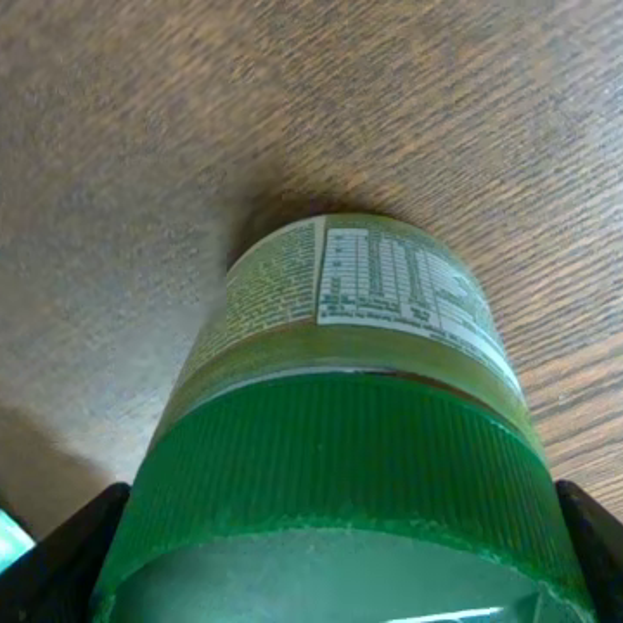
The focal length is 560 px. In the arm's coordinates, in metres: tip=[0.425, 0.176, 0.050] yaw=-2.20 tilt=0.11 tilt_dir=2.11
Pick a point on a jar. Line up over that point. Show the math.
Jar: at (355, 312)
Where the gripper would land: (342, 336)
Error right in the image ≈ 0.003 m
Error up in the image ≈ 0.033 m
Image right, in the arm's axes = (cos(yaw), sin(yaw)) = (cos(-2.20), sin(-2.20)) = (-0.589, -0.808)
Image up, in the arm's axes = (-sin(yaw), cos(yaw)) = (0.808, -0.589)
Move = error right * image right + error up * image up = 0.003 * (-0.589, -0.808) + 0.033 * (0.808, -0.589) = (0.025, -0.022) m
New position = tip + move = (0.425, 0.176) + (0.025, -0.022) = (0.450, 0.154) m
Length of the move = sqrt(0.025^2 + (-0.022)^2) = 0.033 m
Lined up already (within 0.02 m)? 0.033 >= 0.02, so no
